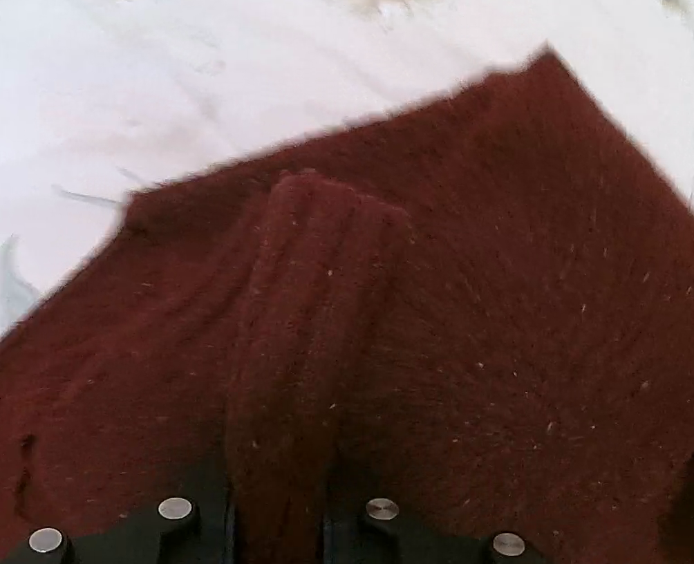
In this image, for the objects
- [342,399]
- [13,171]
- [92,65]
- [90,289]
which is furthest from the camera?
[92,65]

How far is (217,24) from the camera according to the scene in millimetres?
192

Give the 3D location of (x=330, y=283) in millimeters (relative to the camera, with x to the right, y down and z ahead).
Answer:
(-5, 0, 120)

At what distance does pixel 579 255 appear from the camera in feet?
0.445

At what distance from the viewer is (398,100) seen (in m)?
0.169

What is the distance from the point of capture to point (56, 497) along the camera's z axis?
0.345ft

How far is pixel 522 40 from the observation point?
18.5 centimetres

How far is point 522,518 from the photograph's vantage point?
0.347 feet

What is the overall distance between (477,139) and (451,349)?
3.16 inches

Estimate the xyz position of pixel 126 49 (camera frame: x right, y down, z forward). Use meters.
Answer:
(-0.117, -0.136, 0.190)

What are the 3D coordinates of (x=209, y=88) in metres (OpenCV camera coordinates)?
(-0.059, -0.090, 0.173)

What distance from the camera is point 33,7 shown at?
0.234m

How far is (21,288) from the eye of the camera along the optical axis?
0.139 meters

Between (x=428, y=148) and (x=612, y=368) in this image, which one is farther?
(x=428, y=148)

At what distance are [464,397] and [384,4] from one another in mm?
196

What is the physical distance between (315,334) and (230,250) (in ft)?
0.143

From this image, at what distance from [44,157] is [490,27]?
236mm

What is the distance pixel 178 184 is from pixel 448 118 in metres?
0.105

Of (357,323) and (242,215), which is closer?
(357,323)

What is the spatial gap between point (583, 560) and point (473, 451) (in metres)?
0.058

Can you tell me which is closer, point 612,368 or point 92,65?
point 612,368

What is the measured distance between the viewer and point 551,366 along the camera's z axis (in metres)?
0.122

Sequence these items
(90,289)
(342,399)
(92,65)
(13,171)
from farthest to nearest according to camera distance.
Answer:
(92,65), (13,171), (90,289), (342,399)
